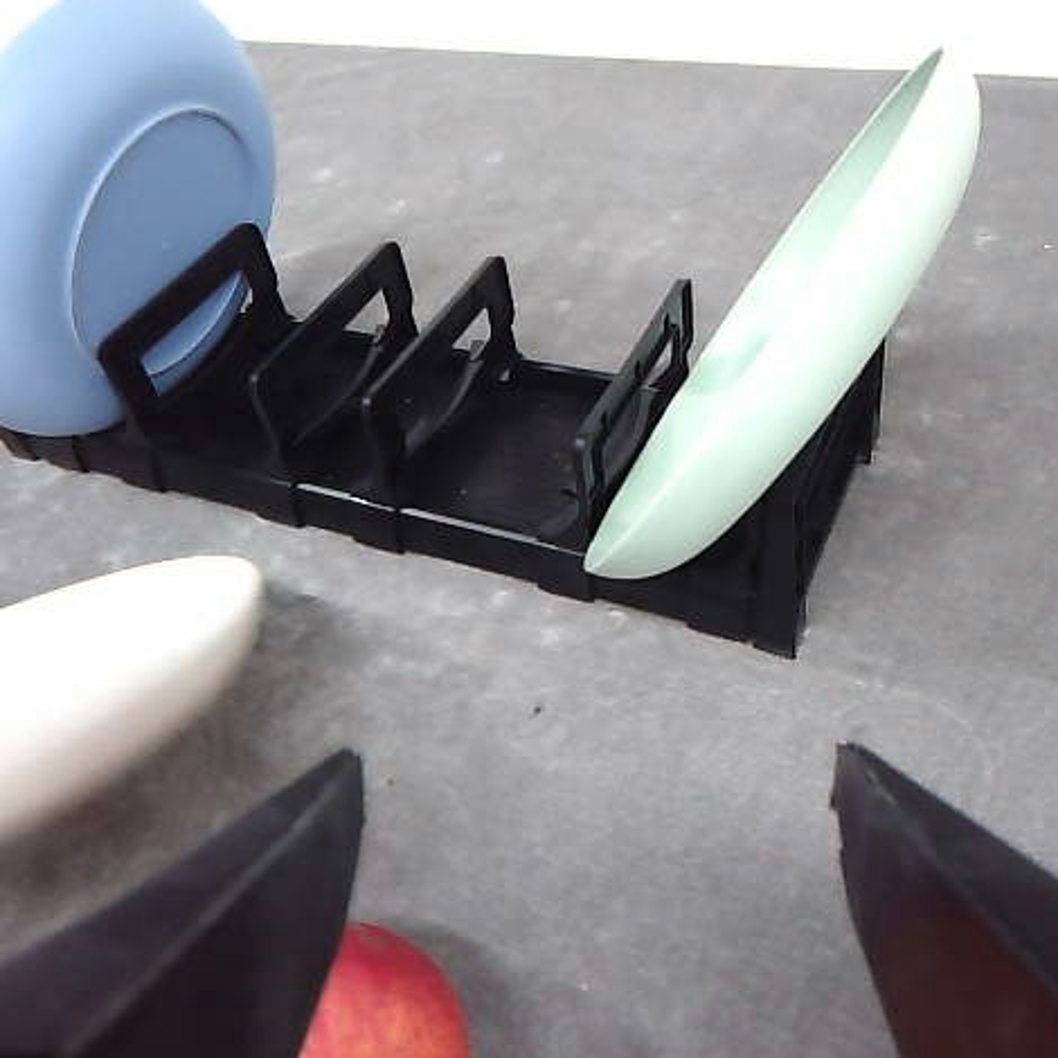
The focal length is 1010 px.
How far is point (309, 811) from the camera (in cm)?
10.6
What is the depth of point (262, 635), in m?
0.399
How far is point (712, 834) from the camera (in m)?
0.317
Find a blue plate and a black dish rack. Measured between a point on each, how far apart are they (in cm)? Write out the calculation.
Blue plate: at (109, 147), depth ≈ 37.4 cm
Black dish rack: at (482, 455), depth ≈ 45.0 cm
Difference across the image ≈ 16.6 cm
Depth difference = 45.0 - 37.4 = 7.6 cm
Total distance = √(difference across the image² + depth difference²) = √(16.6² + 7.6²) = 18.3 cm
